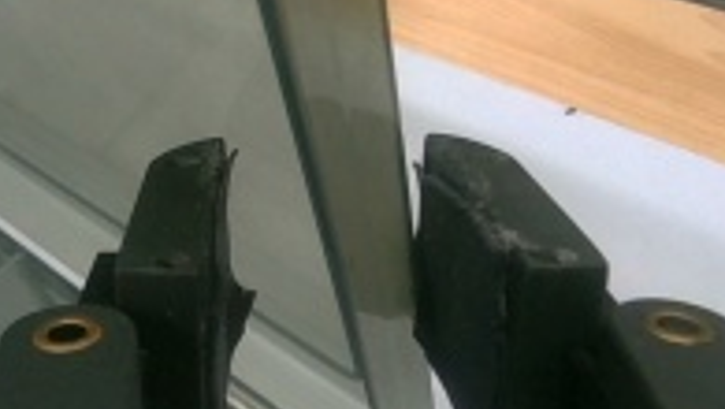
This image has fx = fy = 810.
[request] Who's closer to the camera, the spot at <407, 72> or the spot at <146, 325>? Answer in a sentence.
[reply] Of the spot at <407, 72> and the spot at <146, 325>, the one in front from the camera's view is the spot at <146, 325>.
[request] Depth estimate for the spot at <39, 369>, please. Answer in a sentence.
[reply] The camera sees the spot at <39, 369> at a depth of 2.5 inches.
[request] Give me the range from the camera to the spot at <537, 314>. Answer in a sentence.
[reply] The spot at <537, 314> lies at roughly 3.1 inches from the camera.
